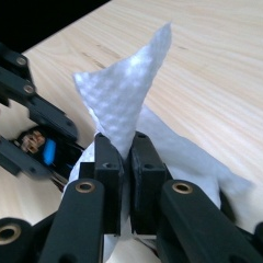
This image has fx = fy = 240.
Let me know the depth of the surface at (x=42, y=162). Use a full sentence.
The surface at (x=42, y=162) sits 14.1 centimeters from the camera.
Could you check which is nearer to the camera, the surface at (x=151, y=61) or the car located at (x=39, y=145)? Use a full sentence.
Weighing the surface at (x=151, y=61) against the car located at (x=39, y=145) for camera distance, the nearer is the surface at (x=151, y=61).
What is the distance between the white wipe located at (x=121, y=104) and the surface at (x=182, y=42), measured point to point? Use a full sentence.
From the white wipe located at (x=121, y=104) to the surface at (x=182, y=42) it is 23.9 centimeters.
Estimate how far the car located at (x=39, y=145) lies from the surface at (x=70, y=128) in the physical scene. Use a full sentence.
Taking depth into account, the surface at (x=70, y=128) and the car located at (x=39, y=145) are 2.2 centimeters apart.
